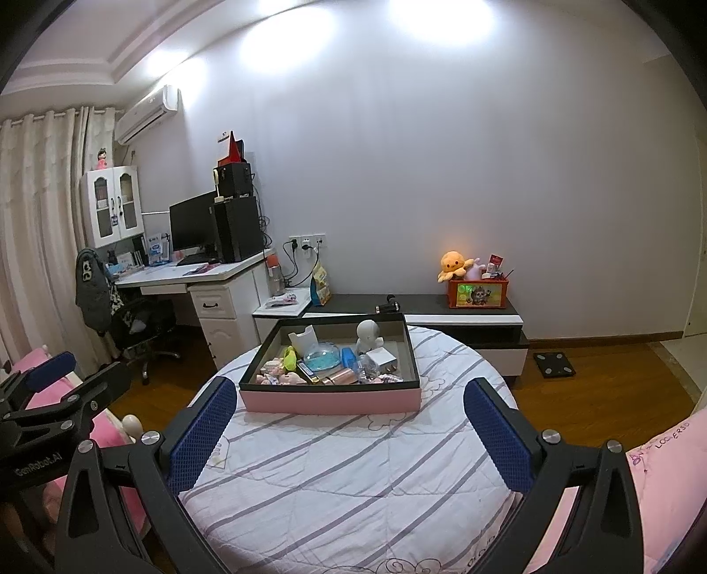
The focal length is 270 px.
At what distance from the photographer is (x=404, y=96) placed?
1.184m

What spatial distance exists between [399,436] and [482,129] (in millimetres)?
1554

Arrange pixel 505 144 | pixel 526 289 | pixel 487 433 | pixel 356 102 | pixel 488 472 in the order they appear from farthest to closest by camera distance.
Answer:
pixel 526 289, pixel 356 102, pixel 505 144, pixel 488 472, pixel 487 433

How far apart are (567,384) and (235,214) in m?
2.151

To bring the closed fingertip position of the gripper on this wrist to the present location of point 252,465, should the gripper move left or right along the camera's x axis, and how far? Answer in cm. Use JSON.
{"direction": "left", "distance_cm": 12.7}

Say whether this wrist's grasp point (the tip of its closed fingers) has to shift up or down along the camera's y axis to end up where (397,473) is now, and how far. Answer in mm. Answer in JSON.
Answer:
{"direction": "down", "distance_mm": 168}

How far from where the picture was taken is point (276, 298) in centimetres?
159.8

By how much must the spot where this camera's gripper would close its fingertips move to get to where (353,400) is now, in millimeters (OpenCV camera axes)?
(6, 104, 246)

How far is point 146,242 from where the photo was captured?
78.57 inches

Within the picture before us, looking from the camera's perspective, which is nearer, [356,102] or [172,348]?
[356,102]

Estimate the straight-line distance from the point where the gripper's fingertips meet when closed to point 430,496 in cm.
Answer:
22.9

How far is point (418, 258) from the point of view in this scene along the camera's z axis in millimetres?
1529

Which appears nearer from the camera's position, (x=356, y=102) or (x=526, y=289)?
(x=356, y=102)

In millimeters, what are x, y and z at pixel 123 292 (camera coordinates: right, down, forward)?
(-1729, -81, 1579)

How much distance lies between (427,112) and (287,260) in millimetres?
1255

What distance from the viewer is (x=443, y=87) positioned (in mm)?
1105

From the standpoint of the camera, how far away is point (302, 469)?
295mm

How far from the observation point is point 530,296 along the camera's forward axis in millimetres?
1423

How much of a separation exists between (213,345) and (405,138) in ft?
5.285

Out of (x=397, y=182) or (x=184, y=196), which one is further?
(x=184, y=196)

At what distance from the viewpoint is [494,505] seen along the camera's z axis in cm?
20.5

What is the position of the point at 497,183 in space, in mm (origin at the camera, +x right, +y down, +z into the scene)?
(831, -664, 1247)

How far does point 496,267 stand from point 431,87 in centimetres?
110.5

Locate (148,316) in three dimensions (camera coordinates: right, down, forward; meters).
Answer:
(-1.463, 0.101, 1.607)

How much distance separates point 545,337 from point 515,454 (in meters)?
1.917

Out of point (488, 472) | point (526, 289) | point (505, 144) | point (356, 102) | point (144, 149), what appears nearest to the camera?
point (488, 472)

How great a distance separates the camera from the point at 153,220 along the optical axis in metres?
1.926
